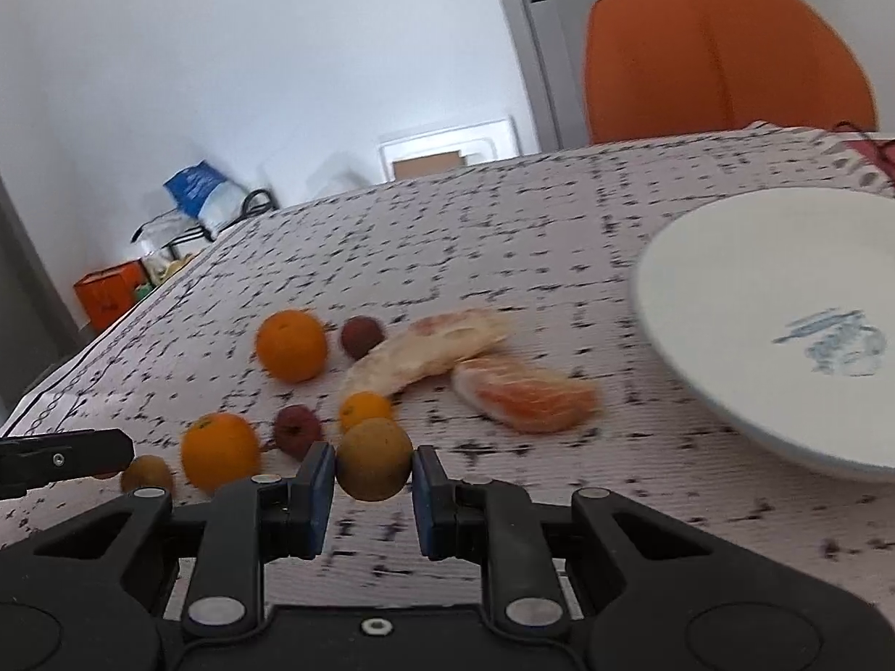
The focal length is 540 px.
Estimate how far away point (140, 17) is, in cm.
171.7
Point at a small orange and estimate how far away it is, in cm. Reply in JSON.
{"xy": [290, 340], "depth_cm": 28.7}
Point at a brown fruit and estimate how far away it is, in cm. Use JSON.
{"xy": [295, 428], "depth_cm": 23.6}
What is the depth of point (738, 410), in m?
0.135
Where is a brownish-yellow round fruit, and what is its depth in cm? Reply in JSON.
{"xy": [375, 451], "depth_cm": 12.6}
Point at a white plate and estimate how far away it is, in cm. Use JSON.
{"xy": [794, 307], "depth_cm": 20.2}
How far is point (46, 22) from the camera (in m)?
1.788
